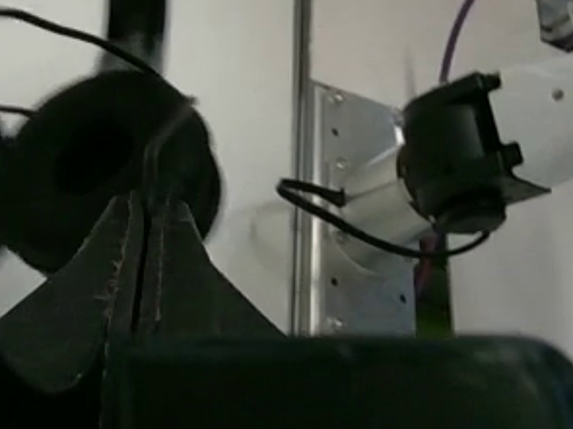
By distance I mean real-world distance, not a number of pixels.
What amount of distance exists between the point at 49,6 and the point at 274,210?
0.716 ft

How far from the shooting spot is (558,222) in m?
0.723

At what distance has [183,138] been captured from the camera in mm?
226

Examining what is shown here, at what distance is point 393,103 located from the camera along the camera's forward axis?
65.2cm

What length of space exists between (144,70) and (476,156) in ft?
0.809

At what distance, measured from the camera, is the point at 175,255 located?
10.9 cm

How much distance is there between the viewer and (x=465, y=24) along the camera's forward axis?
2.449ft

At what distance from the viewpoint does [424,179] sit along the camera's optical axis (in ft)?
1.539

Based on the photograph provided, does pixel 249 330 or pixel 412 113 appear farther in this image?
pixel 412 113

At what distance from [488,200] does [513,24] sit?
15.73 inches

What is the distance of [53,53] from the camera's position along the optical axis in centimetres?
50.0

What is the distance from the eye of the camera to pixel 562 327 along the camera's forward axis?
26.73 inches

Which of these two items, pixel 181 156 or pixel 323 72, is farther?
pixel 323 72

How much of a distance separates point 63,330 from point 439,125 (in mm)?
395

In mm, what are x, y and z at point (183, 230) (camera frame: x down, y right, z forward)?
(2, -17, 122)

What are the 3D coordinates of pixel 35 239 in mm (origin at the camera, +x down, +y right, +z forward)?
(7, -71, 212)

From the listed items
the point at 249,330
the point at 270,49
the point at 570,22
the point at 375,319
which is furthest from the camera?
the point at 570,22
